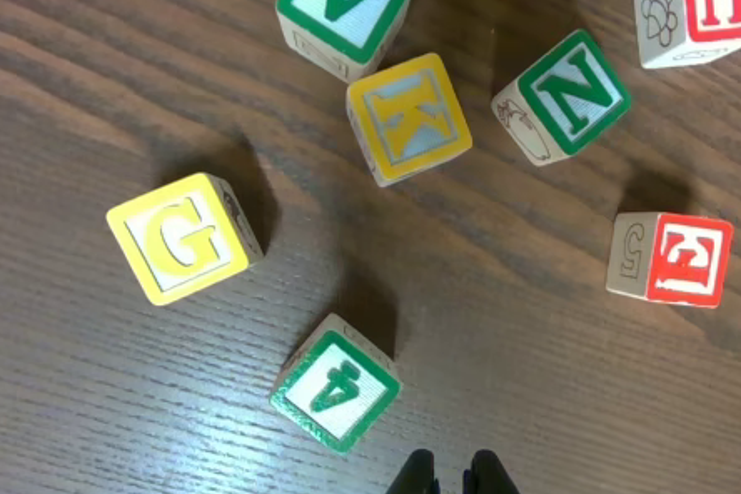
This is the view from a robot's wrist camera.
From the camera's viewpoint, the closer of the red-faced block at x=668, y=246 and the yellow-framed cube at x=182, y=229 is the yellow-framed cube.
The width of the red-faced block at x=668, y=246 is 0.040 meters.
